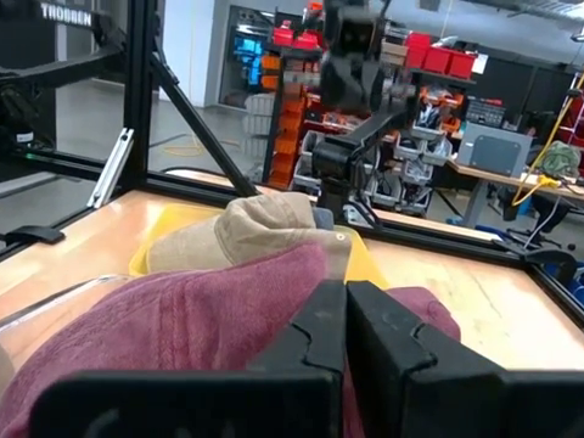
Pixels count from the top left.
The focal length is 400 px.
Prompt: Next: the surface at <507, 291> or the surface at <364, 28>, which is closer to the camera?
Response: The surface at <364, 28> is closer.

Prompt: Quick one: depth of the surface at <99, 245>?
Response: Estimated at 50.7 cm.

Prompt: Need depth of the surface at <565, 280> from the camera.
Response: Roughly 67.3 cm from the viewpoint.

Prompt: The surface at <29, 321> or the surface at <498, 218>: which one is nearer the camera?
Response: Closer: the surface at <29, 321>

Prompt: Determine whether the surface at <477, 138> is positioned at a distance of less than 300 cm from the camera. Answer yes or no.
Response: yes

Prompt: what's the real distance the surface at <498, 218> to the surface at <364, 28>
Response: Just about 318.7 cm.

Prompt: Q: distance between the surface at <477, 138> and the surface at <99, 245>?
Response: Straight line: 196.1 cm.

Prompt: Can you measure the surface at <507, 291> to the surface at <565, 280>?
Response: Roughly 17.8 cm.

